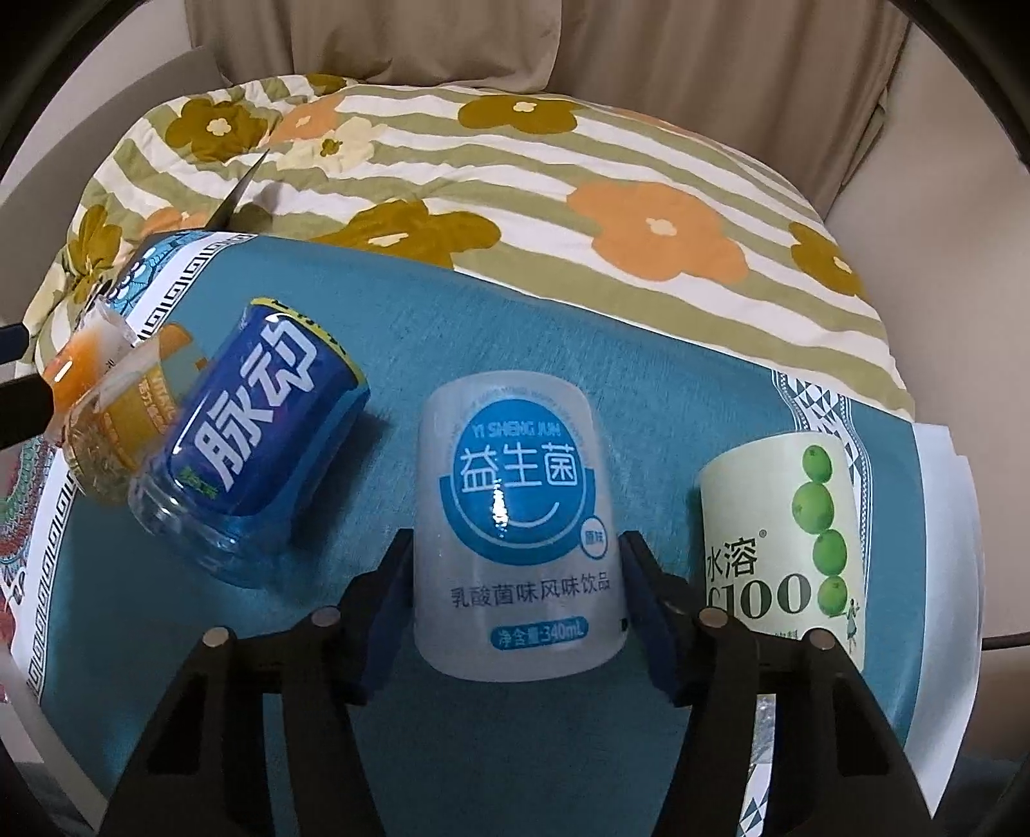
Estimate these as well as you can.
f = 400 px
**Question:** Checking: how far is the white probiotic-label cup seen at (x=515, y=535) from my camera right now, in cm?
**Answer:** 8.6 centimetres

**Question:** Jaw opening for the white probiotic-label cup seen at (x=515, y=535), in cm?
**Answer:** 5.1 centimetres

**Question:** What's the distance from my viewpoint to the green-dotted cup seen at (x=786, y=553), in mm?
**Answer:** 94 millimetres

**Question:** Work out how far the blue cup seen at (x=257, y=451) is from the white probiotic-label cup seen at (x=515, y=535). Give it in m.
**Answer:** 0.080 metres

